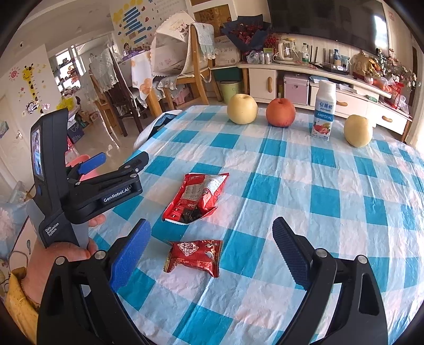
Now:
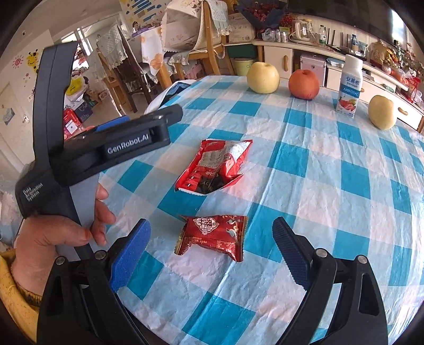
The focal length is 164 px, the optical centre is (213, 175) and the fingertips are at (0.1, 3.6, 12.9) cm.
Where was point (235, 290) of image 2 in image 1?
[214, 300]
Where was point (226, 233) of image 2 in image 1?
[204, 255]
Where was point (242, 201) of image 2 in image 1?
[219, 227]
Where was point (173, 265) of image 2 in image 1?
[164, 281]
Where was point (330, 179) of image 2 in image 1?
[299, 204]
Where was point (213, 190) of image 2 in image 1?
[194, 219]
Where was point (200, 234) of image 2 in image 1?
[183, 255]
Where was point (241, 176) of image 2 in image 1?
[215, 208]
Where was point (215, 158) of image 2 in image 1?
[196, 191]
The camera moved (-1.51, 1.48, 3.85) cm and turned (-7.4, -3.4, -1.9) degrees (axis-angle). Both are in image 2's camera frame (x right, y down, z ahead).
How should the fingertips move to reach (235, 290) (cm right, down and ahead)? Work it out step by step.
Match in image 1: (214, 300)
Lens distortion: too large to triangulate
Depth ≈ 13.2 cm
Right of the camera ≈ 2.2 cm
Down from the camera ≈ 11.4 cm
Offset = (right, down, depth) − fingertips = (2.2, 11.4, 13.2) − (0.1, 3.6, 12.9) = (2.1, 7.8, 0.3) cm
Between the fingers? no
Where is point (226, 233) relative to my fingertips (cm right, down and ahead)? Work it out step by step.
Match in image 1: (204, 255)
Lens distortion: too large to triangulate
Depth ≈ 15.3 cm
Right of the camera ≈ 1.3 cm
Down from the camera ≈ 5.7 cm
Offset = (right, down, depth) − fingertips = (1.3, 5.7, 15.3) − (0.1, 3.6, 12.9) = (1.2, 2.1, 2.4) cm
Between the fingers? no
